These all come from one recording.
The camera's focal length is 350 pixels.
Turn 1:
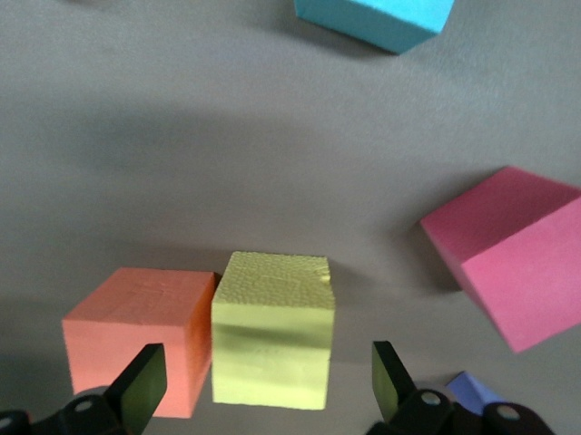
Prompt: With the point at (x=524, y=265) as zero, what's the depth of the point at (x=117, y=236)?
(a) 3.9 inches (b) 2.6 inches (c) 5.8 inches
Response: (b)

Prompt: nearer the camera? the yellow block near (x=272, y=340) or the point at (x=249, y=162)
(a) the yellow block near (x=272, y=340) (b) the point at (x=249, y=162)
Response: (a)

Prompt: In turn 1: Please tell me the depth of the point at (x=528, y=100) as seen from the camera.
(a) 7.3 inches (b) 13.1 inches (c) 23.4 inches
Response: (a)

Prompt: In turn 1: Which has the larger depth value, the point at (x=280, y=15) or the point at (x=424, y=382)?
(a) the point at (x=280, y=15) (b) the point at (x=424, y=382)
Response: (b)

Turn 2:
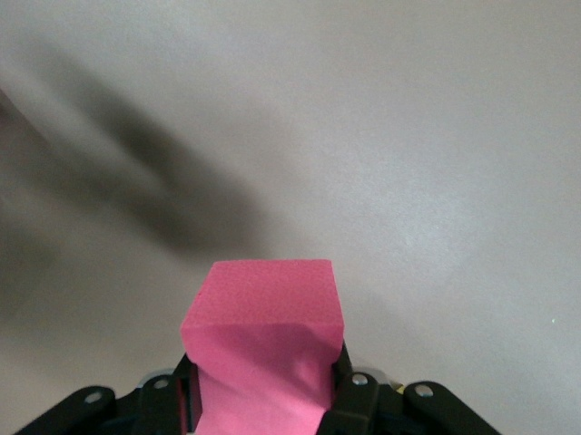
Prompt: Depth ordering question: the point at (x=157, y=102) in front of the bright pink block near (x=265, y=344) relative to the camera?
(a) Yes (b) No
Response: (b)

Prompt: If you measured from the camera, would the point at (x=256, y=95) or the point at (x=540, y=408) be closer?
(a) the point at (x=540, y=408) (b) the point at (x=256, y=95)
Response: (b)

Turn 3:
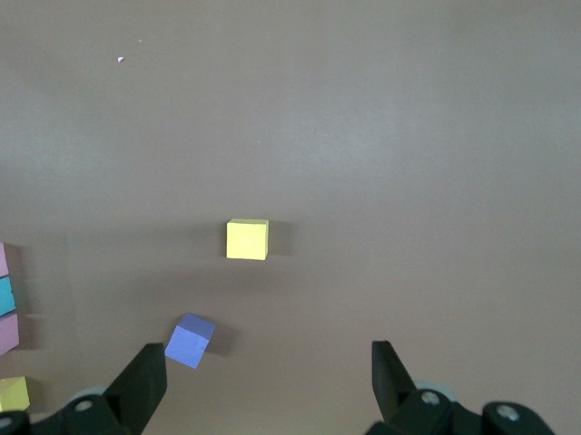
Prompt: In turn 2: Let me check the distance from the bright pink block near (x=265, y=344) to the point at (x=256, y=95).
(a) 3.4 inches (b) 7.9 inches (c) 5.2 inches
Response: (b)

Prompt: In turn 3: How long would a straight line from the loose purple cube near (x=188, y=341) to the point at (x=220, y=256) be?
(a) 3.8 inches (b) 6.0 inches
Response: (b)

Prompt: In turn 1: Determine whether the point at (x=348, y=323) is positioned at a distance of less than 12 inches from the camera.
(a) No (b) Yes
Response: (b)

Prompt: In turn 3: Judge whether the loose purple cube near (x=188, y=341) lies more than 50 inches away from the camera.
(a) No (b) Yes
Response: (a)

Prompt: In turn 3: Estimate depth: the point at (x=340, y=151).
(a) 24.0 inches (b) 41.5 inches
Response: (a)

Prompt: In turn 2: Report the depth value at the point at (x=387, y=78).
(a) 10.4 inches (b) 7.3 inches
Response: (a)

